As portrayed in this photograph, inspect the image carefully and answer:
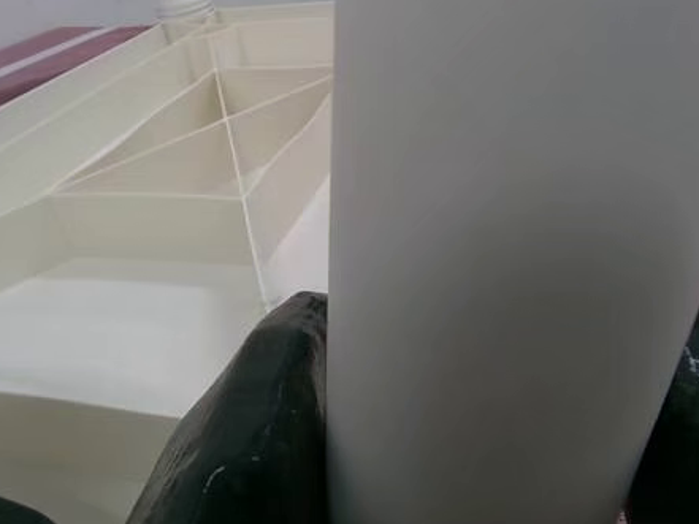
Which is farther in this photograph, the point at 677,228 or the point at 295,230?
the point at 295,230

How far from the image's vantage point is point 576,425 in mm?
56

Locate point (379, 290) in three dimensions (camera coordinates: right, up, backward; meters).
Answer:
(0.003, -0.003, -0.056)

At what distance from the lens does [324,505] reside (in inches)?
2.73

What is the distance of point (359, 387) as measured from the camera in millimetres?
61

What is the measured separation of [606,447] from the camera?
5.8cm

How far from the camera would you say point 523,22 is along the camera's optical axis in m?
0.048

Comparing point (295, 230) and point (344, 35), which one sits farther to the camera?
point (295, 230)

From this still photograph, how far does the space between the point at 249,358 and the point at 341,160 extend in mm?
25

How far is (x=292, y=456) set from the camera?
6.1cm

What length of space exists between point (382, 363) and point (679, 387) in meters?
0.029

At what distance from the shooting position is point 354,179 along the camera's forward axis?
2.23 inches

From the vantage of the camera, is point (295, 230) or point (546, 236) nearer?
point (546, 236)

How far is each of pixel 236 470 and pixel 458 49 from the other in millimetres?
41

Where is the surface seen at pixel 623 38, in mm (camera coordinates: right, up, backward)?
(21, 17, -48)

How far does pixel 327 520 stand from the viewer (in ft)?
0.231

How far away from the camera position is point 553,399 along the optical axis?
2.16 inches

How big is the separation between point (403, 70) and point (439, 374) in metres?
0.026

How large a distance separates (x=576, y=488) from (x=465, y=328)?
2.1 centimetres

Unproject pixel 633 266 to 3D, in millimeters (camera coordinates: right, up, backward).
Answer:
(23, 0, -51)
